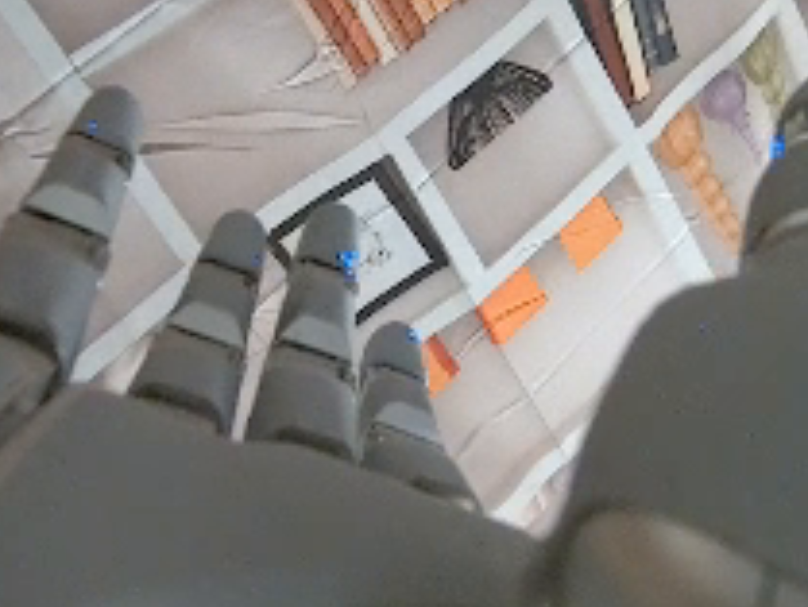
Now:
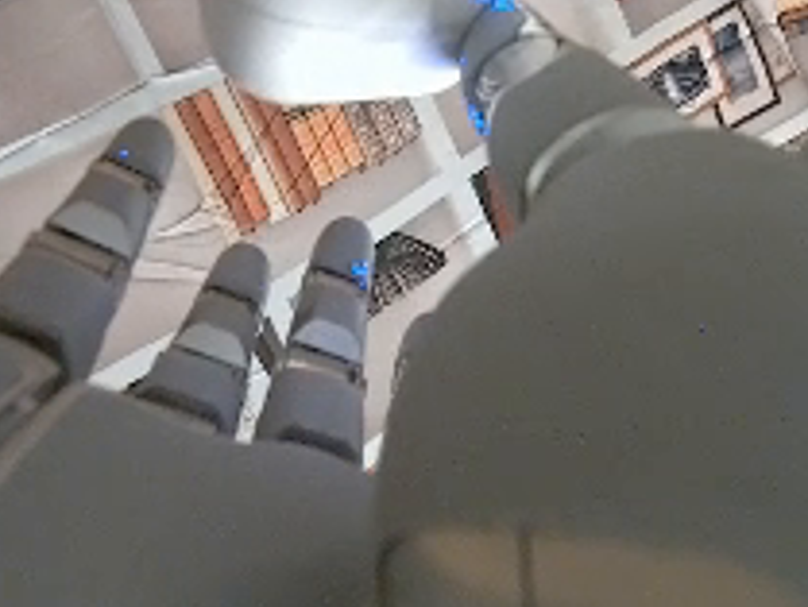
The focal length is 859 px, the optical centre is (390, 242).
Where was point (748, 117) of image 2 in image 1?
out of view
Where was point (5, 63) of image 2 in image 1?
out of view
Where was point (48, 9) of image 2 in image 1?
out of view
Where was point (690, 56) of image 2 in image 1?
out of view
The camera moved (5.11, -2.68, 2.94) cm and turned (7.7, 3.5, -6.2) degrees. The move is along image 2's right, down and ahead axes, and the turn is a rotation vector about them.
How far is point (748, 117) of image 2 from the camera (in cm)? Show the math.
In image 1: out of view, so can't triangulate
Depth ≈ 82.4 cm
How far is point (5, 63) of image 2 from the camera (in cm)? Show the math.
In image 1: out of view, so can't triangulate
Depth ≈ 56.0 cm
